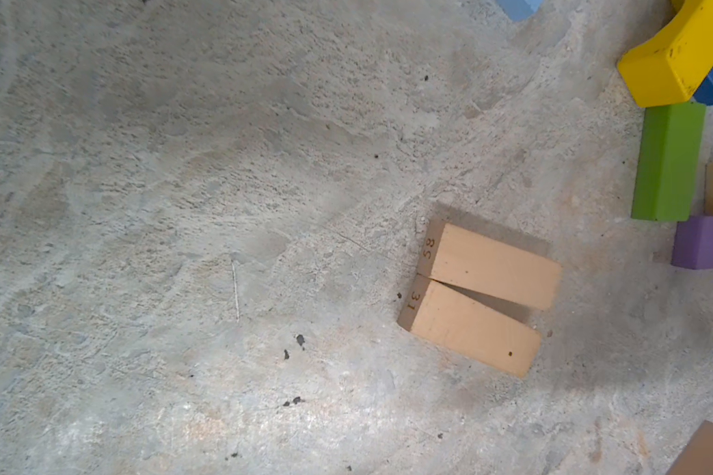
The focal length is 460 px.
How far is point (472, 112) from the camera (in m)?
0.21
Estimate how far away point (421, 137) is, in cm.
20.6
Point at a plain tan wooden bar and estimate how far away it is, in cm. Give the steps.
Pixel: (469, 261)
Opposite edges: (481, 292), (499, 242)
Size in the image = √((499 − 481)² + (292 − 242)²) = 53 px
Real size ≈ 2.4 cm
Depth = focal length × real size ÷ size in the image = 460 × 2.4 ÷ 53 = 20.8 cm
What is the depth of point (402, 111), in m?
0.20
